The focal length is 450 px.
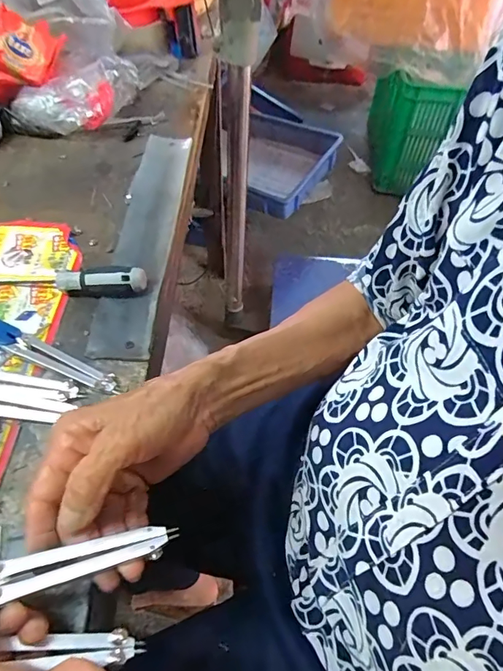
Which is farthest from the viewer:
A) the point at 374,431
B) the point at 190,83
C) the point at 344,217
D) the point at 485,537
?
the point at 344,217

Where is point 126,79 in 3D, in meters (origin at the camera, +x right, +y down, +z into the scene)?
(-0.162, -0.330, 0.596)

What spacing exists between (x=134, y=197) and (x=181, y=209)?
0.054 m

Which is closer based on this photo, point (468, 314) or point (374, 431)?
point (468, 314)

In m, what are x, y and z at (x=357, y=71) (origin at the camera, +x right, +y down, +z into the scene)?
(0.545, -1.361, 2.419)

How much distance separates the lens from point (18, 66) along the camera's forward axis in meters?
0.571

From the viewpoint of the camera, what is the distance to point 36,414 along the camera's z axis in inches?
12.70

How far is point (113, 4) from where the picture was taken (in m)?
0.687

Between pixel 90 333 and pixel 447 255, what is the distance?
0.277 m

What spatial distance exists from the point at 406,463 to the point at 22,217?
17.70 inches

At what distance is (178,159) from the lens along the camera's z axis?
533 millimetres

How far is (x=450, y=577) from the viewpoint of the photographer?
0.189m

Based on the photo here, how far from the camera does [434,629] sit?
193 millimetres

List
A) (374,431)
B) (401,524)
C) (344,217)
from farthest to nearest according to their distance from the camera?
(344,217) → (374,431) → (401,524)

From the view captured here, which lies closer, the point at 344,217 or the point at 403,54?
the point at 403,54

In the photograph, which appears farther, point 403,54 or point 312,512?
point 403,54

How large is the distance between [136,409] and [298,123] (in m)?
1.425

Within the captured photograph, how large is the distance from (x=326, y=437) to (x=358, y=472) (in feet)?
0.115

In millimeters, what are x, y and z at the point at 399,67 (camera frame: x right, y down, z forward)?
(478, -864, 1519)

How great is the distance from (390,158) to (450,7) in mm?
442

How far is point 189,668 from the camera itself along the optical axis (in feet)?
1.161

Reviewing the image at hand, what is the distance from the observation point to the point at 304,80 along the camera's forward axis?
7.496 feet

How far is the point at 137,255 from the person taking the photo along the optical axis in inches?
17.33
